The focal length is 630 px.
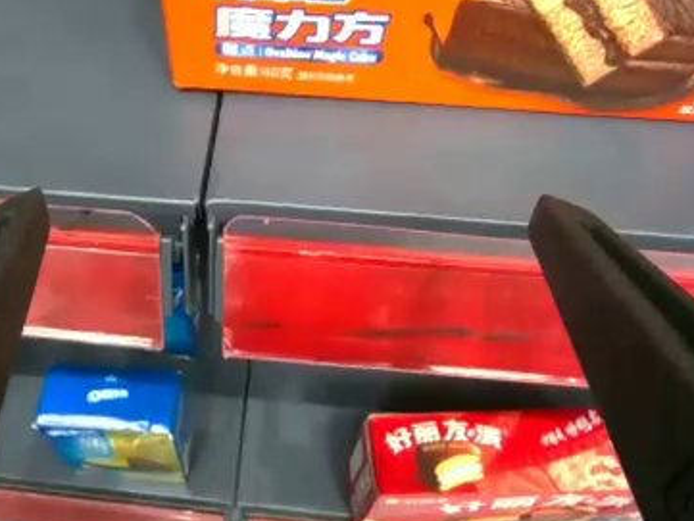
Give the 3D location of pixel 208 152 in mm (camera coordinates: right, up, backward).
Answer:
(-44, 34, -191)

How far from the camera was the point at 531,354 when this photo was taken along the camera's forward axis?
198mm

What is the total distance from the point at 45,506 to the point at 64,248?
0.40m

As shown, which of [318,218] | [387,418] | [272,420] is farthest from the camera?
[272,420]

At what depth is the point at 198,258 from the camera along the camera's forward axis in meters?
0.20

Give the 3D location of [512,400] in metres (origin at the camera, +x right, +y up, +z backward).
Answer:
(0.135, -0.117, -0.561)

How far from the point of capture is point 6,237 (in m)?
0.10

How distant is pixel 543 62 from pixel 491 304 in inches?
2.91

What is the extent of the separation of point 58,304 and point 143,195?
45mm

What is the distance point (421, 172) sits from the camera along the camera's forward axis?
194 mm

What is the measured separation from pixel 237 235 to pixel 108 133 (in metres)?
0.06

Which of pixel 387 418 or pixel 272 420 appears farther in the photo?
pixel 272 420

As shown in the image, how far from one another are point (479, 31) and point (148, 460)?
0.38m

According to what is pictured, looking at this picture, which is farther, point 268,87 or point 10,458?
point 10,458

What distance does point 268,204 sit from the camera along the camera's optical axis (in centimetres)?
18.0

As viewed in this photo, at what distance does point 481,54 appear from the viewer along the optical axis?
192 mm

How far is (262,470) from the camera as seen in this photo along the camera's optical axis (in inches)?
20.15

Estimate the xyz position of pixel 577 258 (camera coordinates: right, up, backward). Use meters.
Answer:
(0.038, 0.001, -0.114)

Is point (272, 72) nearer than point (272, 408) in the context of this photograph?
Yes

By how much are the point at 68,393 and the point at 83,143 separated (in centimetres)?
27.3

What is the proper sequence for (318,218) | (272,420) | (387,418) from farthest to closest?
(272,420), (387,418), (318,218)

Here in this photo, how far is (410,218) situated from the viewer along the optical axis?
0.18 meters

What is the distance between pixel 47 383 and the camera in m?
0.41
